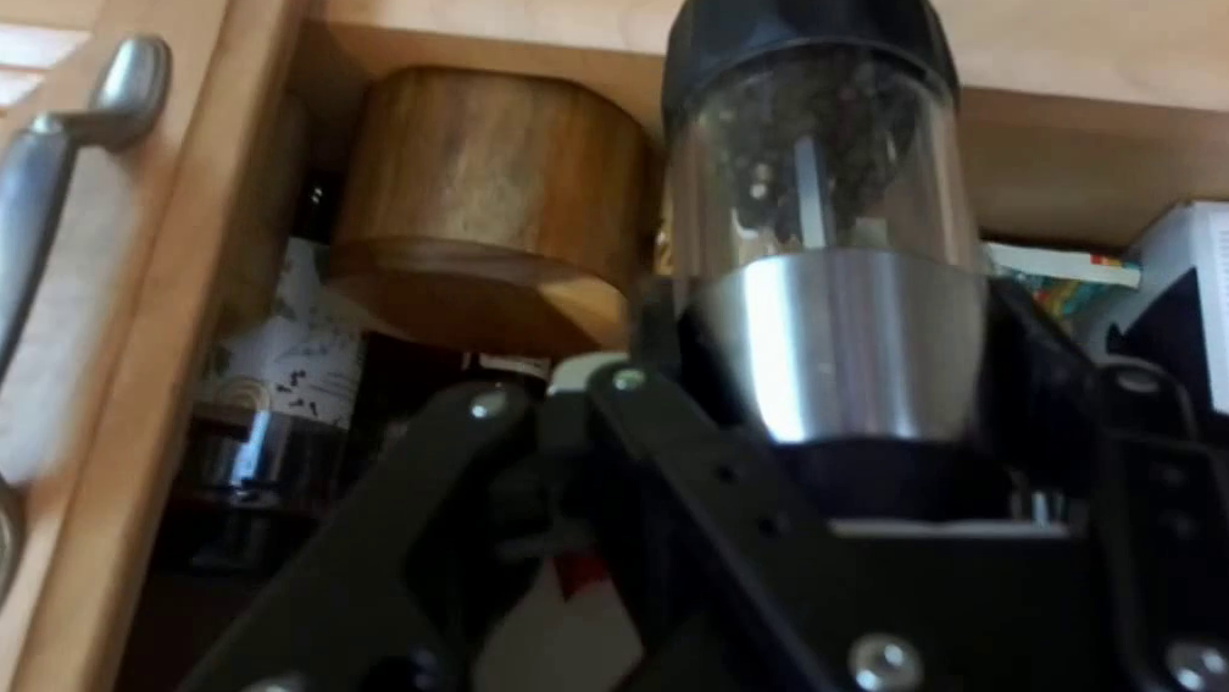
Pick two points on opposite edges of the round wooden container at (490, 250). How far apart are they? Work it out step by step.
Actual size: about 8.7 cm
Edge pixels: (347, 189), (647, 236)
Apparent size = sqrt((647 - 347)^2 + (236 - 189)^2) = 304 px
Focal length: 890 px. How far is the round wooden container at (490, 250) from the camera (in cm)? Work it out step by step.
Distance = focal length * actual size / apparent size = 890 * 8.7 / 304 = 25.5 cm
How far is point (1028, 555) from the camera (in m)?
0.094
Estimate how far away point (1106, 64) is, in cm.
23.8
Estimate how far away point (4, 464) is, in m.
0.171
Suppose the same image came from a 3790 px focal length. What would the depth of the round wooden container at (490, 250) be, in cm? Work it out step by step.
Distance = focal length * actual size / apparent size = 3790 * 8.7 / 304 = 108.5 cm
